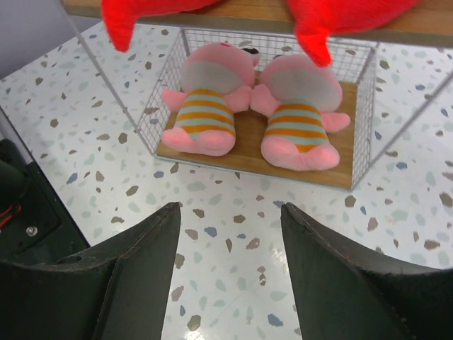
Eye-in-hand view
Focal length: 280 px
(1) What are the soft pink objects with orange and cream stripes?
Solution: Plush toys
(2) is the pink toys near [206, 117] on the gripper's right side
Answer yes or no.
Solution: no
(3) How much reach is still needed along the approach axis to get level with the pink toys near [206, 117]? Reply in plain English.
Solution: That'd be 208 mm.
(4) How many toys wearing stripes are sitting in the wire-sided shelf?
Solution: There are two toys wearing stripes.
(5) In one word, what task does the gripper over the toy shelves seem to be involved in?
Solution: Shelving
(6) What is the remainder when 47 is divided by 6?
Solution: Five
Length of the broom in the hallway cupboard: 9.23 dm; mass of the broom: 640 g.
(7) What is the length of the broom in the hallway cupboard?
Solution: The broom is 9.23 dm long.
